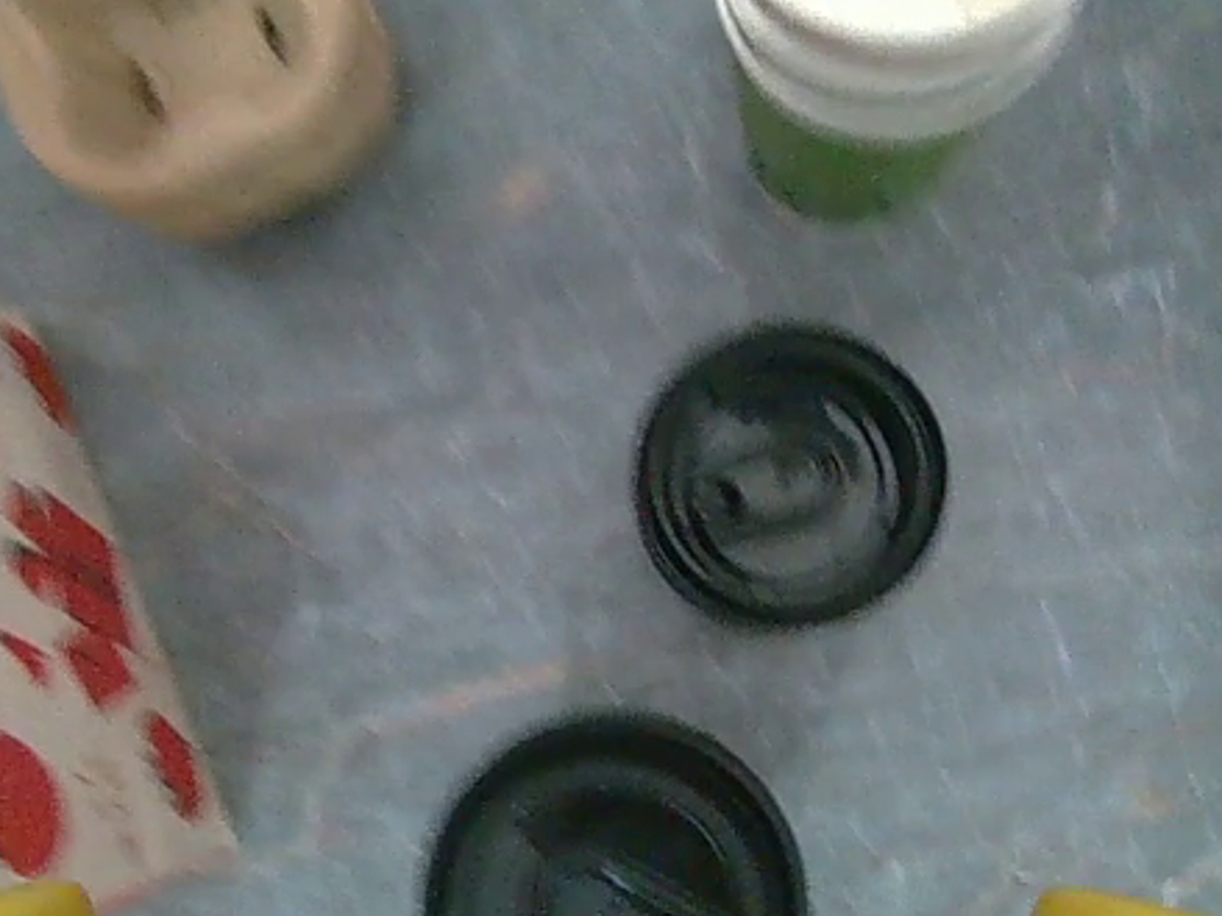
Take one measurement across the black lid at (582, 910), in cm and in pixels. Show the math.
True span ~ 8.4 cm
Edge pixels: (427, 910), (805, 910)
Span in the image = 805 - 427 = 378 px
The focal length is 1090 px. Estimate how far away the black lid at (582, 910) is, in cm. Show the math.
Depth = focal length * true span / span in the image = 1090 * 8.4 / 378 = 24.2 cm
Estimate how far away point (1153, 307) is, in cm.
34.9
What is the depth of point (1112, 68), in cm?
35.8
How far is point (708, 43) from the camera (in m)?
0.379
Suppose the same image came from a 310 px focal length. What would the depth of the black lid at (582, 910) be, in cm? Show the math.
Depth = focal length * true span / span in the image = 310 * 8.4 / 378 = 6.9 cm
